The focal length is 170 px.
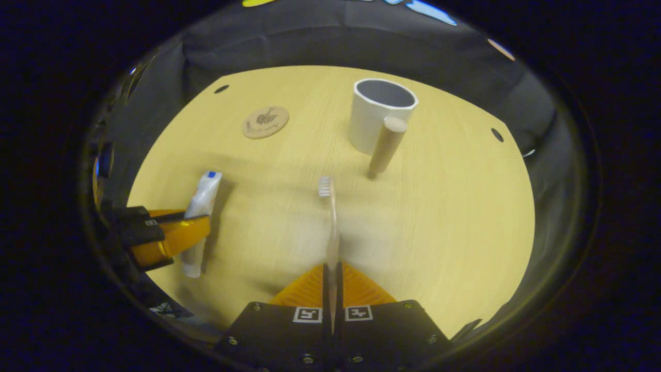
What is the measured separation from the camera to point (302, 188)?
0.708 ft

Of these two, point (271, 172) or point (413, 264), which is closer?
point (413, 264)

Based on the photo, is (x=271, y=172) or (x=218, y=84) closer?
(x=271, y=172)

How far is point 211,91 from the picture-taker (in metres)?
0.352

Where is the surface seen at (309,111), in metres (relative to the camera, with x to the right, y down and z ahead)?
(-0.041, -0.168, 0.278)

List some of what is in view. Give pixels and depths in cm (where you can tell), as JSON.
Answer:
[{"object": "coaster", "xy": [265, 122], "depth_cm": 26.3}, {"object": "cup", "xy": [379, 122]}, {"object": "toothbrush", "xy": [334, 243]}]

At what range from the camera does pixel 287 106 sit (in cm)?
28.6

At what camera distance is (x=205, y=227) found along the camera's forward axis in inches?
5.99

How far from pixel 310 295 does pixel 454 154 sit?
1.058ft

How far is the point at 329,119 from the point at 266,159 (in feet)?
0.440

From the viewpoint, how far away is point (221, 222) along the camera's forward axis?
194mm

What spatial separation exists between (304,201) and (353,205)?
6.3 cm

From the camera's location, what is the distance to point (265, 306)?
6.5cm

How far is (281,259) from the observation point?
17.9 cm

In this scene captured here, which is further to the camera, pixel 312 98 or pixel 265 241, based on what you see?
pixel 312 98

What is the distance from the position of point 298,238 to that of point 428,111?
382 mm

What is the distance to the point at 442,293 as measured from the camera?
15.1 centimetres

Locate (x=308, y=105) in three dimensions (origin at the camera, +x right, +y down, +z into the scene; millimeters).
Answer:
(-45, -190, 286)
